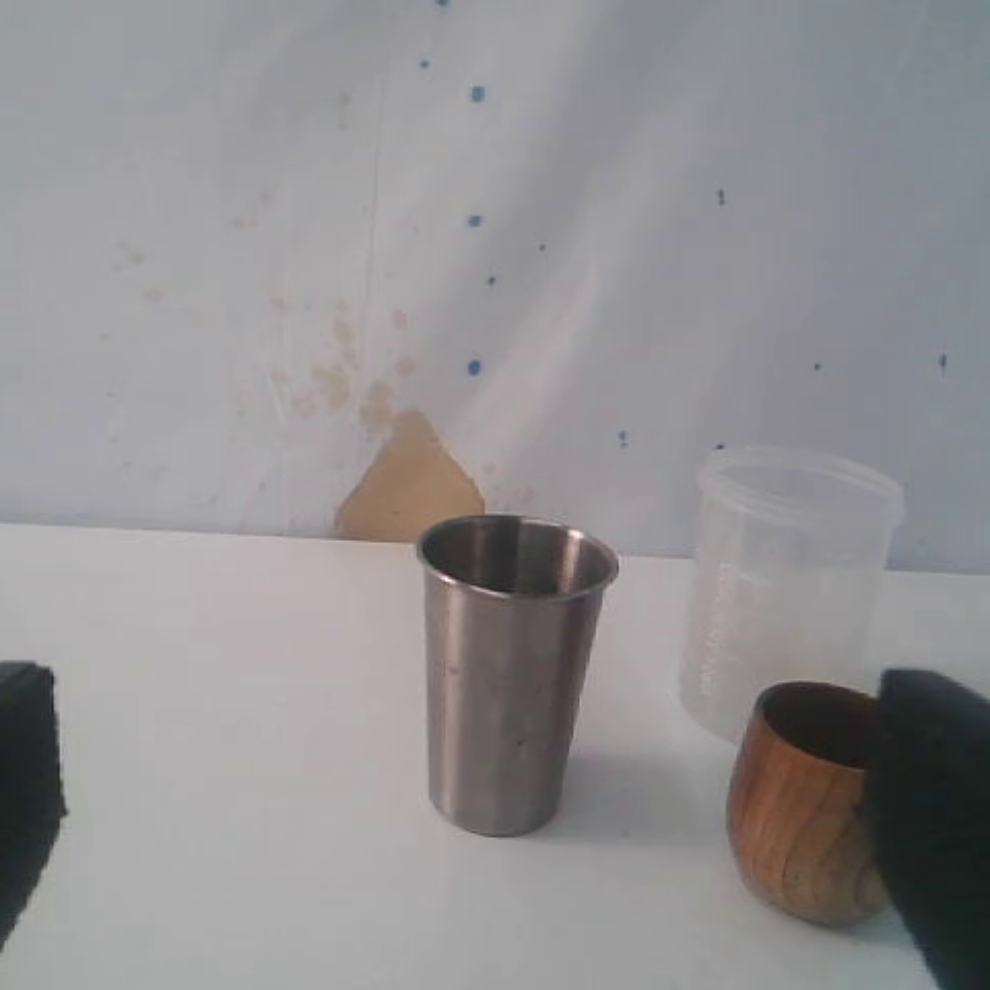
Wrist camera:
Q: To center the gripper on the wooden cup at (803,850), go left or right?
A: right
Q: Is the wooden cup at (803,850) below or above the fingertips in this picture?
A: Below.
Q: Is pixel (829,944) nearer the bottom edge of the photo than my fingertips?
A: Yes.
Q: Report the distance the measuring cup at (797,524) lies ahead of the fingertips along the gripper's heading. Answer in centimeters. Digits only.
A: 34.4
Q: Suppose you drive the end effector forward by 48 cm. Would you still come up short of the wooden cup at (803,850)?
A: No.
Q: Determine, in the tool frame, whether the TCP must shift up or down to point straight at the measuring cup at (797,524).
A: down
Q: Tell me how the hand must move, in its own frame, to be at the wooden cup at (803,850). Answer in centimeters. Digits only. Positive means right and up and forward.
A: (13.4, -21.0, 21.3)
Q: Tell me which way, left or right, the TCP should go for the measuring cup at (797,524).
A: right
